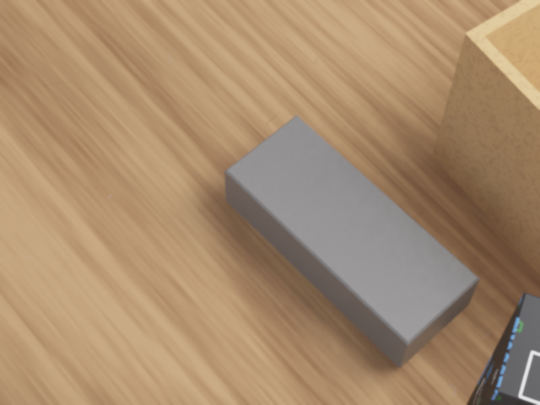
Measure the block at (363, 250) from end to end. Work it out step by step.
Real size ≈ 14.5 cm
Opposite edges: (256, 147), (443, 327)
Apparent size = √((443 - 256)² + (327 - 147)²) = 260 px
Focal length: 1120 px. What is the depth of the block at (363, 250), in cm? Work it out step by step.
Depth = focal length · real size / apparent size = 1120 · 14.5 / 260 = 62.5 cm
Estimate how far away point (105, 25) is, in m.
0.72
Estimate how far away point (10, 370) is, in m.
0.61
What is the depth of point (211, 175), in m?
0.67
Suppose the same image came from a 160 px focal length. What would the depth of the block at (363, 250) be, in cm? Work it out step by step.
Depth = focal length · real size / apparent size = 160 · 14.5 / 260 = 8.9 cm
